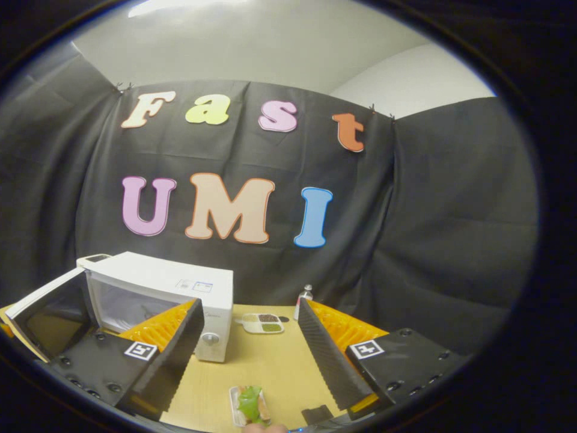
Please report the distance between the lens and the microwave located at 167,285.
Estimated at 38.3 centimetres.

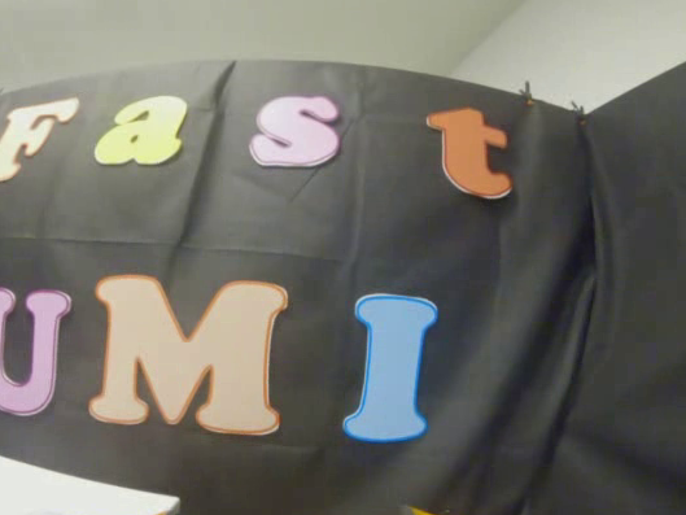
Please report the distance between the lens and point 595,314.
Estimated at 84.0 centimetres.

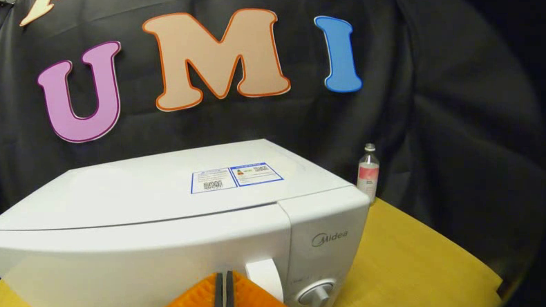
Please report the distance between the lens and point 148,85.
Estimated at 47.9 centimetres.

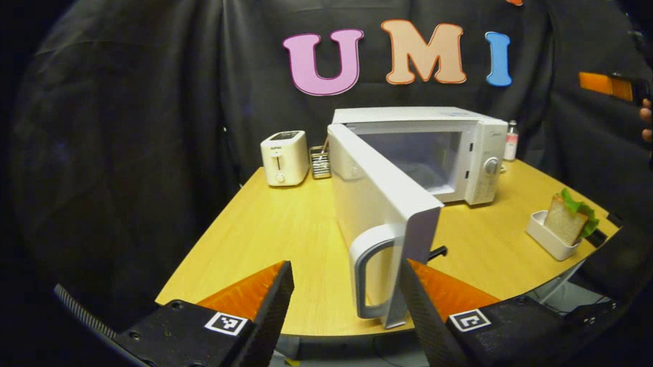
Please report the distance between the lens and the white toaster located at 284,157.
Estimated at 69.5 centimetres.

